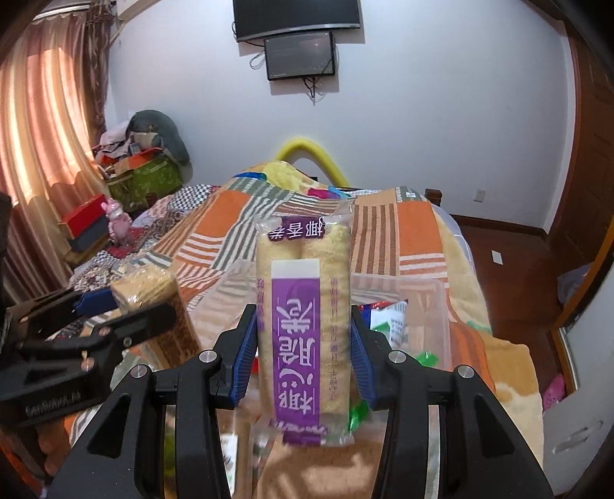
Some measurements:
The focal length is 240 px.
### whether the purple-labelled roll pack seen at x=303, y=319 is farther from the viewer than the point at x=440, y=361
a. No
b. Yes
a

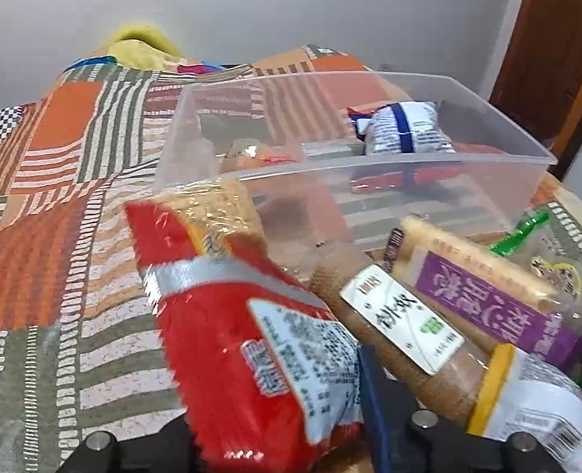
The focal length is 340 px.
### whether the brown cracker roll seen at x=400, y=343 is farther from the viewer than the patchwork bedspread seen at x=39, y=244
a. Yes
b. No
b

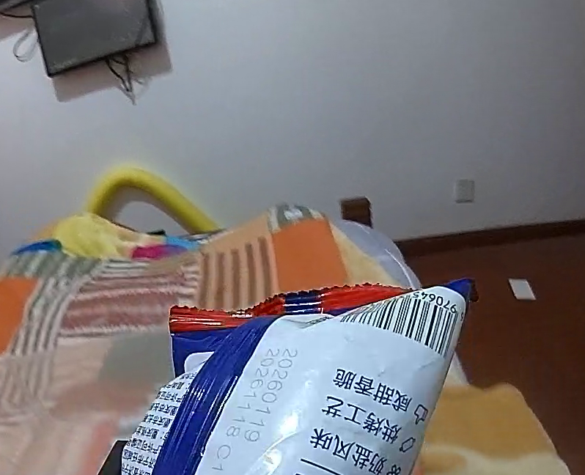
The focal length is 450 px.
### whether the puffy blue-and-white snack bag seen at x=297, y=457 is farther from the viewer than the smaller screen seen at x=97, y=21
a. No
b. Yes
a

